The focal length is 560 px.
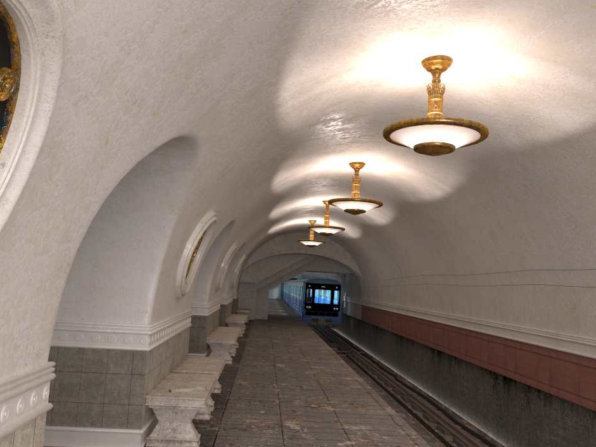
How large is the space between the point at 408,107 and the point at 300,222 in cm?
1355

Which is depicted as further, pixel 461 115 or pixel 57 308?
pixel 461 115

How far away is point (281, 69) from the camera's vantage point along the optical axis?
4.66 m

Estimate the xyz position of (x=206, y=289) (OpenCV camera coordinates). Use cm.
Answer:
(-191, 138, 1176)

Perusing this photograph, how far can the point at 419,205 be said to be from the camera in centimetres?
1193

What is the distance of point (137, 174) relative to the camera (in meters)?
5.25

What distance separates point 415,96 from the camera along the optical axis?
6625mm

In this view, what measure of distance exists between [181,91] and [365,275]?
67.4ft

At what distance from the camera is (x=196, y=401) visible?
5.79m

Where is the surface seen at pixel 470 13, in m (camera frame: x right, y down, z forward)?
(1.41, -1.71, 4.58)

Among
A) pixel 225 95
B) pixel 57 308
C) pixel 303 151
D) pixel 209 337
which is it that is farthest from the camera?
pixel 209 337

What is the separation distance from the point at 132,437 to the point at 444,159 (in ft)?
19.5

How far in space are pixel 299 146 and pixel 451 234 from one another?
498 cm

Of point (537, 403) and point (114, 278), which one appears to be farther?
point (537, 403)

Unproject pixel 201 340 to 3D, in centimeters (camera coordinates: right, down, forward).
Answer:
(-201, 243, 1164)

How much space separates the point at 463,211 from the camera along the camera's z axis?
1031 centimetres

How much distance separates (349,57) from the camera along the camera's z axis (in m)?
5.16

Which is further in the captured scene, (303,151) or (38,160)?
(303,151)

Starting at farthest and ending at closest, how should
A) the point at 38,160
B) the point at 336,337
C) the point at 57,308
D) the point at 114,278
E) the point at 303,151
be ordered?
1. the point at 336,337
2. the point at 303,151
3. the point at 114,278
4. the point at 57,308
5. the point at 38,160

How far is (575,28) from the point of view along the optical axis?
4528mm

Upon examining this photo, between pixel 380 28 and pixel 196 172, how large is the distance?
2103 mm

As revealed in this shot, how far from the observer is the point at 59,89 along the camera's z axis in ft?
7.36

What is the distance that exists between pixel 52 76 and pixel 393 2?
302 cm
